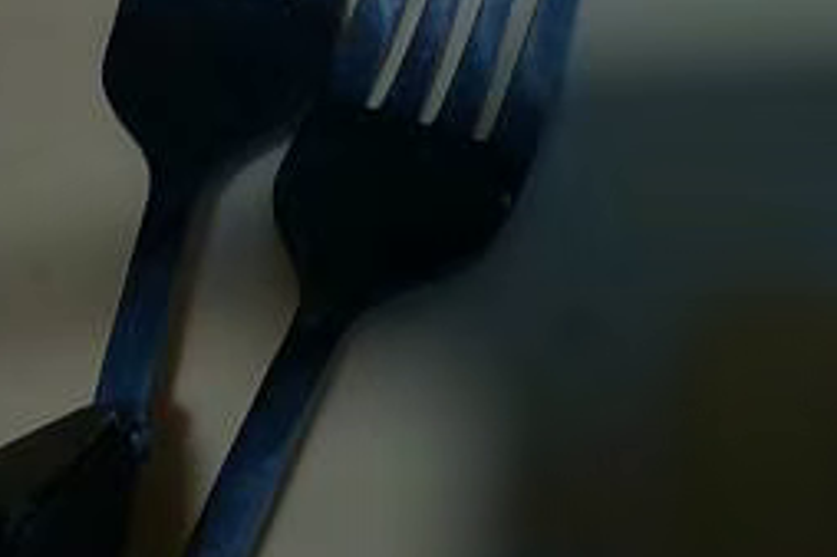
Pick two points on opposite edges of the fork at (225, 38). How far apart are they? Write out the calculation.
Physical span ~ 2.1 cm
Endpoints: (118, 14), (323, 61)
Span in pixels = sqrt((323 - 118)**2 + (61 - 14)**2) = 210 px
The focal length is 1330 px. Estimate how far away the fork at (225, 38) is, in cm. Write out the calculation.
Distance = focal length * physical span / span in pixels = 1330 * 2.1 / 210 = 13.3 cm
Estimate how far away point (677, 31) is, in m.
0.132
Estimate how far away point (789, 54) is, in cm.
13.0
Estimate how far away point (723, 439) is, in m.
0.115
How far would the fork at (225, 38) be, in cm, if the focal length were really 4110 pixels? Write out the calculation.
Distance = focal length * physical span / span in pixels = 4110 * 2.1 / 210 = 41.1 cm
